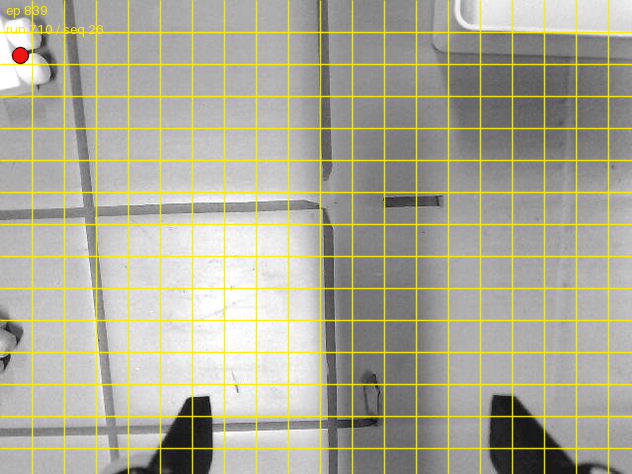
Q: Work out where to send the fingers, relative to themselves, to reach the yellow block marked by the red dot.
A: 28.7 centimetres left, 19.5 centimetres up and 27.8 centimetres forward.
